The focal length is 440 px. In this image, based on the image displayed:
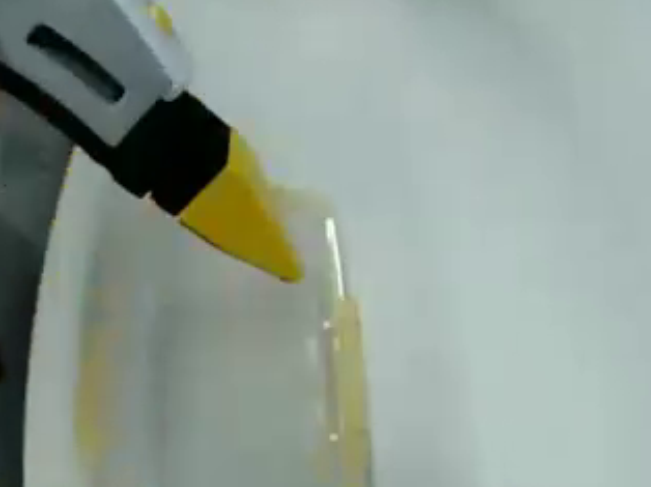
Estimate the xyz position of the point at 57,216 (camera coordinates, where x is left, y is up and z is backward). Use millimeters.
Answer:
(211, 27, -301)

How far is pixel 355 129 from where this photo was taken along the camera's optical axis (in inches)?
11.87

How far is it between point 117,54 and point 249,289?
0.183 m

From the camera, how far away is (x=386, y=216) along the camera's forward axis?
0.865ft

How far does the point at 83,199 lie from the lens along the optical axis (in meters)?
0.305

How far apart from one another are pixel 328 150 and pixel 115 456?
0.776 feet

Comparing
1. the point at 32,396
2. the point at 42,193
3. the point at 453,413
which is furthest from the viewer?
the point at 42,193

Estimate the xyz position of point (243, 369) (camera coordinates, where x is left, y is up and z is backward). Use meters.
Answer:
(0.044, -0.068, -0.227)

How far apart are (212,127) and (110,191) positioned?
24.5 centimetres

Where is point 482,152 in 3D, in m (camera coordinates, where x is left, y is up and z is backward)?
(-0.106, 0.064, -0.282)

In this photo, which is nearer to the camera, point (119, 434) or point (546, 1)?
point (119, 434)

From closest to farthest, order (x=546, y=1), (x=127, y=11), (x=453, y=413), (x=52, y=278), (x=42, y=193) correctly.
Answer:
(x=127, y=11) < (x=453, y=413) < (x=52, y=278) < (x=42, y=193) < (x=546, y=1)

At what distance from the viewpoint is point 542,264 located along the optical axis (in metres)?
0.238

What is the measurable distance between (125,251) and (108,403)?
0.102 metres

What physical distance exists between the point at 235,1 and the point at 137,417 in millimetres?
420

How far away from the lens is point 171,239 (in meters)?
0.274

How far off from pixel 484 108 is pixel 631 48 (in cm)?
22.8

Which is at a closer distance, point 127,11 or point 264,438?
point 127,11

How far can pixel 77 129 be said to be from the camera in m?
0.086

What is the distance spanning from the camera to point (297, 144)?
300 millimetres

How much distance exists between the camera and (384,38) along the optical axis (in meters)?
0.355

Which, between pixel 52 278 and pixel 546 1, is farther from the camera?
pixel 546 1

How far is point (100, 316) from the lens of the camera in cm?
25.3
